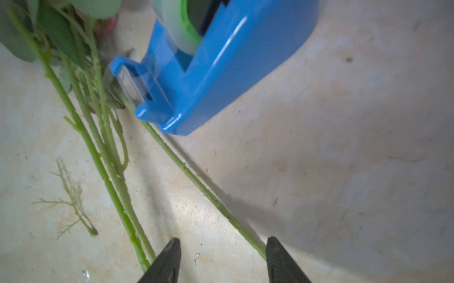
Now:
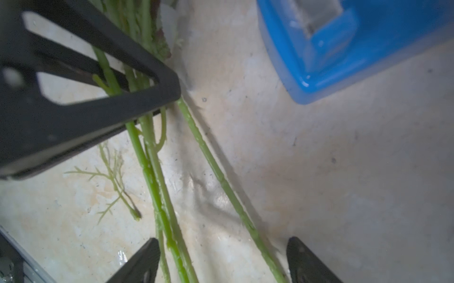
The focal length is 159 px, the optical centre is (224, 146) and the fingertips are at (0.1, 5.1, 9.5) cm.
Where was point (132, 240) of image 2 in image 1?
[92, 256]
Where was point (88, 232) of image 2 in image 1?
[58, 256]
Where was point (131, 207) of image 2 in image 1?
[89, 227]
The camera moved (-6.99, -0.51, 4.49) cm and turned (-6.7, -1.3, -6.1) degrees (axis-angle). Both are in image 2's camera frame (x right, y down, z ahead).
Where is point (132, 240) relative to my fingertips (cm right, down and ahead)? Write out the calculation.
In image 1: (92, 256)
Lens distortion: small
With the camera's turn undone = (92, 256) rotated by (6.7, 1.3, 6.1) degrees = (97, 216)
Shift in x = 97 - 132 = -35 px
Pixels from centre = 97 - 224 = -127 px
Depth = (focal length * move right - pixels from centre * move ahead) / shift = (159 * (-6.99) - (-127) * 4.49) / (-35) = (-1111.41 - (-570.23)) / (-35) = -541.18 / (-35) = 15.5 cm
Right of the camera: about -9.0 cm
Down from the camera: about 8.7 cm
From the fingertips = (right, down, depth) - fingertips = (-9.0, 8.7, 15.5) - (0.1, 5.1, 9.5) = (-9.1, 3.6, 6.0) cm
Between the fingers? no
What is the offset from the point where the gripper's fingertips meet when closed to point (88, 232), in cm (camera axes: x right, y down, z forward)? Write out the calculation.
In image 1: (58, 256)
Lens distortion: small
With the camera's turn undone = (58, 256) rotated by (6.7, 1.3, 6.1) degrees = (66, 212)
Shift in x = 66 - 88 = -22 px
Pixels from centre = 66 - 224 = -158 px
Depth = (focal length * move right - pixels from centre * move ahead) / shift = (159 * (-6.99) - (-158) * 4.49) / (-22) = (-1111.41 - (-709.42)) / (-22) = -401.99 / (-22) = 18.3 cm
Right of the camera: about -15.7 cm
Down from the camera: about 9.3 cm
From the fingertips = (right, down, depth) - fingertips = (-15.7, 9.3, 18.3) - (0.1, 5.1, 9.5) = (-15.8, 4.2, 8.8) cm
Between the fingers? no
